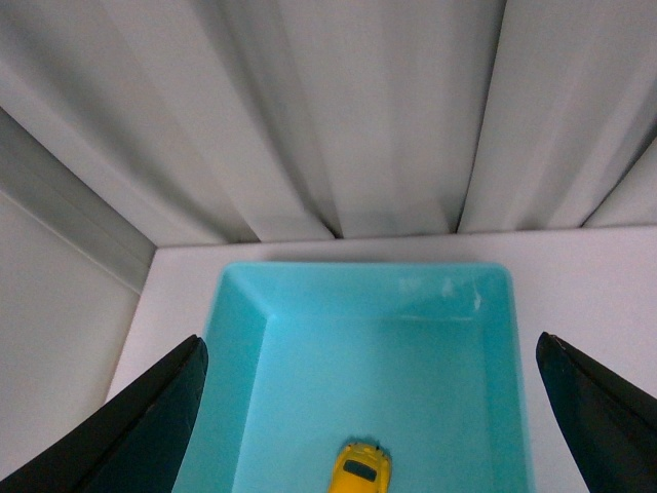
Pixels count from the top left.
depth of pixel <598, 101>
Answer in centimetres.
27.6 centimetres
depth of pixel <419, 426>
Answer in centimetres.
35.9 centimetres
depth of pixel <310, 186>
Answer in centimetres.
39.1 centimetres
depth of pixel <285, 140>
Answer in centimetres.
33.7 centimetres
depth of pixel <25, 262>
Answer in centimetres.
36.8 centimetres
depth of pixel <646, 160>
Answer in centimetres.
31.8 centimetres
